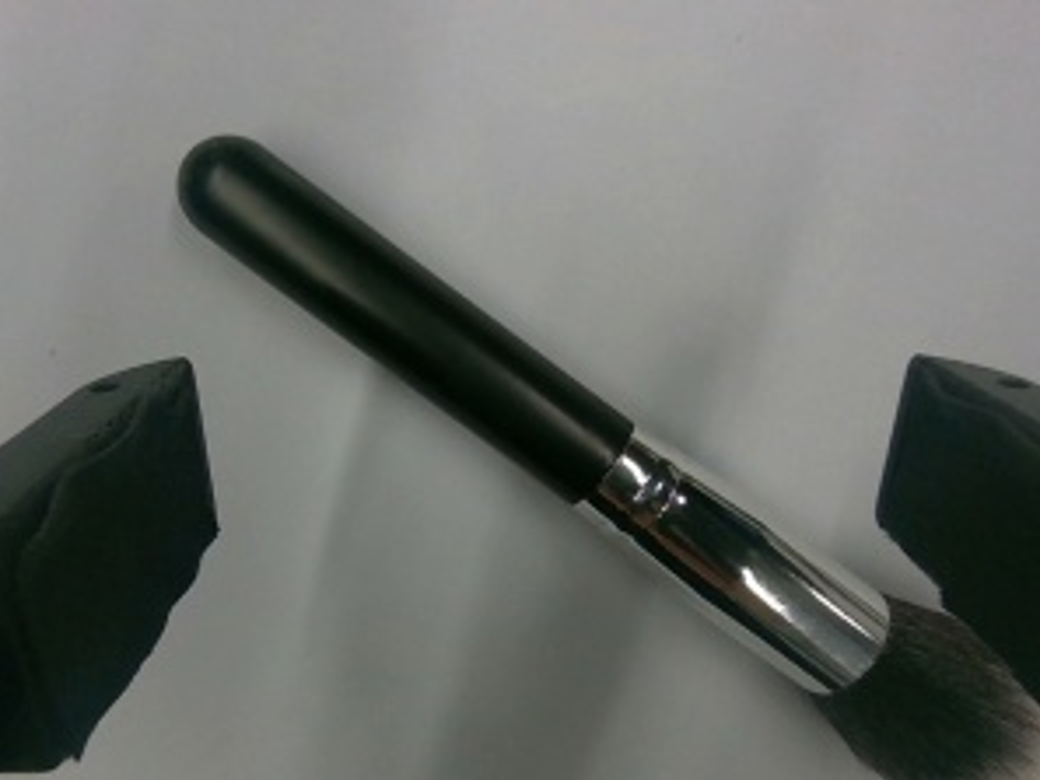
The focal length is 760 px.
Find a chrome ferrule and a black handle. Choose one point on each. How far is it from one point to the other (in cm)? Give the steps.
Chrome ferrule: at (796, 606), depth ≈ 11.8 cm
Black handle: at (316, 253), depth ≈ 11.4 cm
Gap in the image plane ≈ 9.1 cm
Depth gap = 11.8 − 11.4 = 0.4 cm
Total distance = √(gap in the image plane² + depth gap²) = √(9.1² + 0.4²) = 9.1 cm
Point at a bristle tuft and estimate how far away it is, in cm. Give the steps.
Pixel: (940, 722)
Edges: (874, 666), (1031, 778)
Span in the image = √((1031 − 874)² + (778 − 666)²) = 193 px
Actual span ≈ 3.1 cm
Depth = focal length × actual span / span in the image = 760 × 3.1 / 193 = 12.2 cm
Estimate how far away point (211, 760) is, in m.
0.140
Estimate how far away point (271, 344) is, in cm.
13.1
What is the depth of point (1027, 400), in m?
0.077
